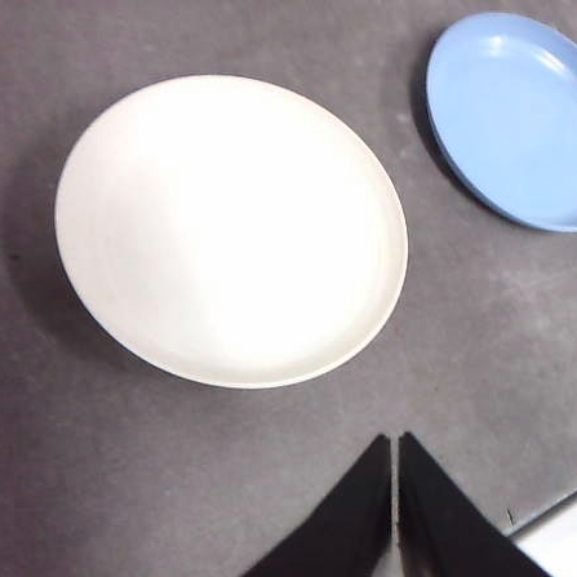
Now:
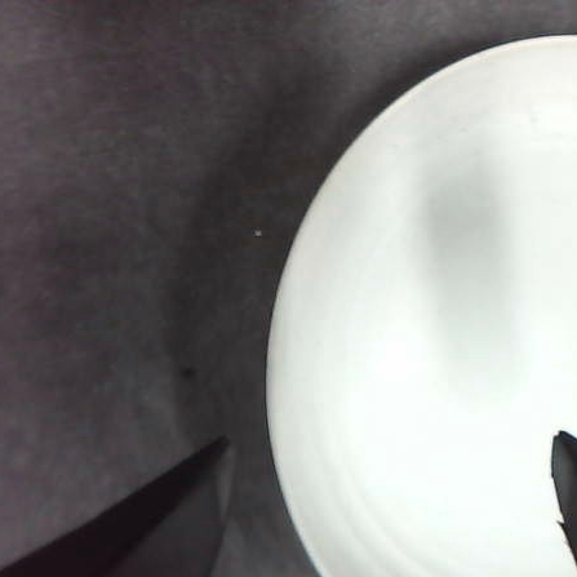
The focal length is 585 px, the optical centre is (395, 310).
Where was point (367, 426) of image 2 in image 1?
[127, 273]
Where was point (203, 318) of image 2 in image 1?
[22, 229]
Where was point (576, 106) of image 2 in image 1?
[220, 113]
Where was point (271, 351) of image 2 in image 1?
[59, 220]
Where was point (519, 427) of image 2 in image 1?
[223, 272]
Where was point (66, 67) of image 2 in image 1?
out of view
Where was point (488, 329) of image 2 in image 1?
[197, 226]
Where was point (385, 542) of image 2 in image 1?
[144, 326]
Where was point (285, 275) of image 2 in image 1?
[63, 185]
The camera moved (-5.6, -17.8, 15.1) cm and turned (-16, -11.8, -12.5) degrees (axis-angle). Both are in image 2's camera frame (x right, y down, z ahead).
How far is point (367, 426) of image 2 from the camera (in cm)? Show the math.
In image 1: (127, 273)
Lens distortion: small
With the camera's turn undone = (127, 273) rotated by (16, 11.8, 12.5) degrees = (280, 65)
Shift in y = 65 - 426 = -361 px
Pixels from centre = 65 - 310 = -245 px
Depth = (focal length × move down - pixels from centre × move ahead) / shift = (585 × (-17.8) - (-245) × 15.1) / (-361) = (-10413 - (-3699.5)) / (-361) = -6713.5 / (-361) = 18.6 cm
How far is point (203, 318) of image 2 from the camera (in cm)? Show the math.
In image 1: (22, 229)
Lens distortion: small
With the camera's turn undone = (22, 229) rotated by (16, 11.8, 12.5) degrees = (190, 1)
Shift in y = 1 - 318 = -317 px
Pixels from centre = 1 - 310 = -309 px
Depth = (focal length × move down - pixels from centre × move ahead) / shift = (585 × (-17.8) - (-309) × 15.1) / (-317) = (-10413 - (-4665.9)) / (-317) = -5747.1 / (-317) = 18.1 cm
